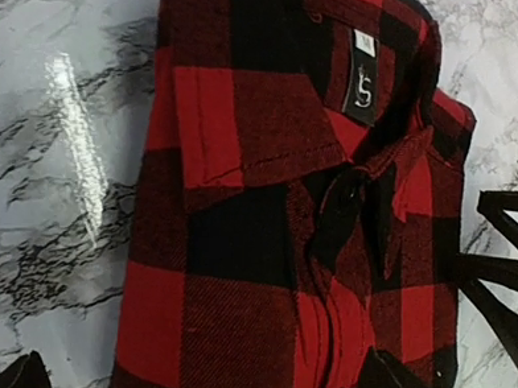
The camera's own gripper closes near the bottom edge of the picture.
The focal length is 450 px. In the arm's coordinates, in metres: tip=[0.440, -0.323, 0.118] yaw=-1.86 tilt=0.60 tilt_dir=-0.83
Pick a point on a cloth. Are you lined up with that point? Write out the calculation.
Cloth: pixel (295, 226)
Going straight down, the gripper lands at: (159, 328)
Gap right in the image: about 0.043 m
Gap up in the image: about 0.032 m
Image right, in the arm's axes = (cos(yaw), sin(yaw)) = (cos(-1.86), sin(-1.86)) = (-0.285, -0.958)
Image up, in the arm's axes = (-sin(yaw), cos(yaw)) = (0.958, -0.285)
Move = gap right * image right + gap up * image up = 0.043 * (-0.285, -0.958) + 0.032 * (0.958, -0.285) = (0.018, -0.050) m
New position = tip + move = (0.440, -0.323) + (0.018, -0.050) = (0.458, -0.373) m
Distance to move = sqrt(0.018^2 + (-0.050)^2) = 0.053 m
Lined up (within 0.02 m)? 0.053 >= 0.02, so no
